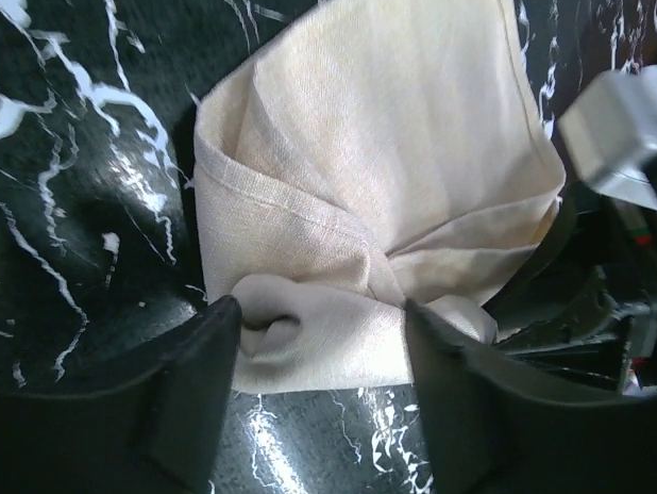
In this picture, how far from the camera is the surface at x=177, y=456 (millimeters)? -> 88 millimeters
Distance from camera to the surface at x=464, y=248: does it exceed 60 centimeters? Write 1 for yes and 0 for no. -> 0
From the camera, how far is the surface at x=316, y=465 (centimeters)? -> 22.7 centimeters
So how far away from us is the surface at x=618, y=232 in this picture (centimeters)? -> 17.4 centimeters
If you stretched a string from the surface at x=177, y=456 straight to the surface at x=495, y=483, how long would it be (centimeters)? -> 6.4 centimeters
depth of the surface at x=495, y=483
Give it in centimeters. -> 7.2 centimeters
